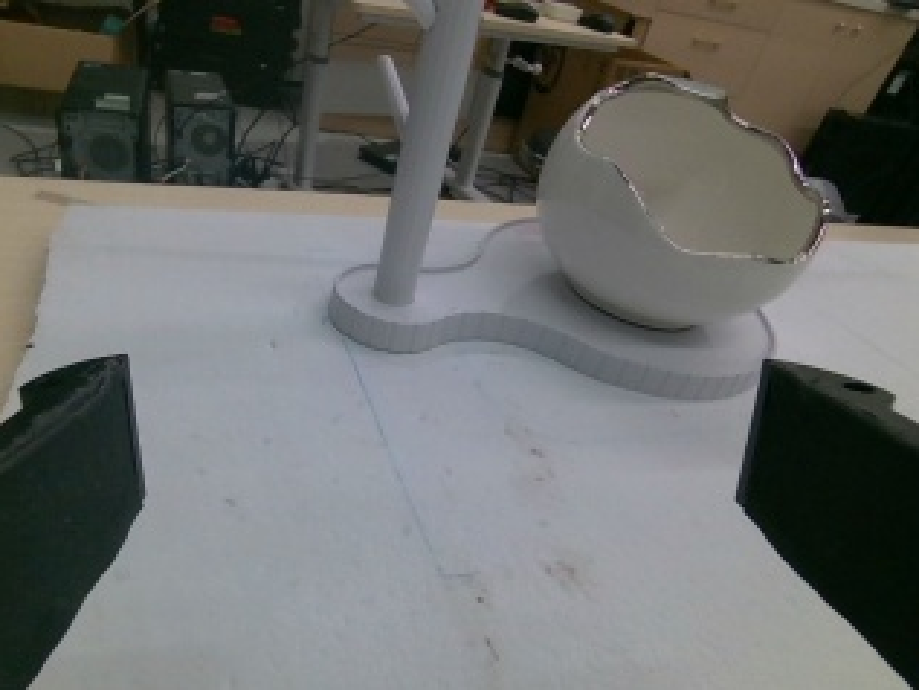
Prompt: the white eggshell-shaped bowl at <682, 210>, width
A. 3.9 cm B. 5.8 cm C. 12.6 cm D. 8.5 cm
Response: C

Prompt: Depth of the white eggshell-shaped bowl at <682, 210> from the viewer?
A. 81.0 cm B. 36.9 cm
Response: B

